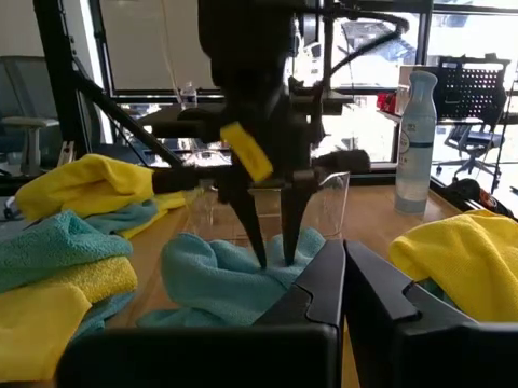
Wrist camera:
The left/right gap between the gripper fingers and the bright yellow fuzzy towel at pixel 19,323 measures 24.9 cm to the left.
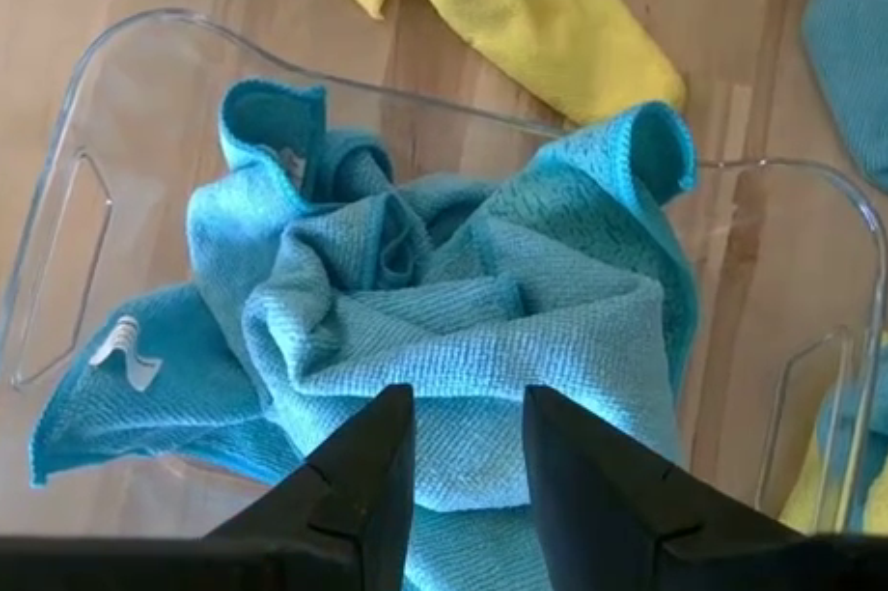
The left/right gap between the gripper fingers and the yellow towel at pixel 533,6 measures 4.1 cm to the right.
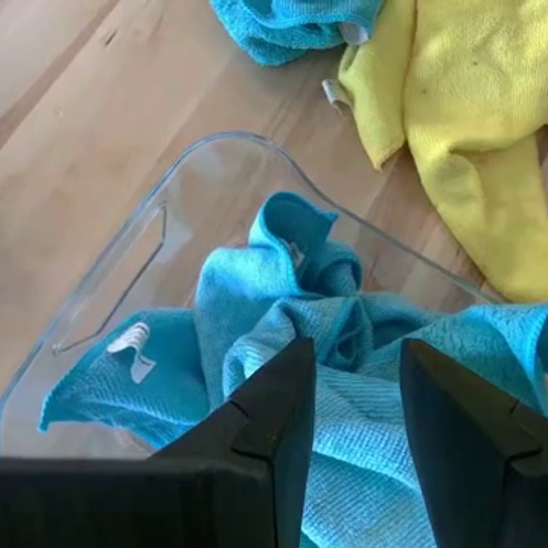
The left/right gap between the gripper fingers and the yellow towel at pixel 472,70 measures 8.8 cm to the right.
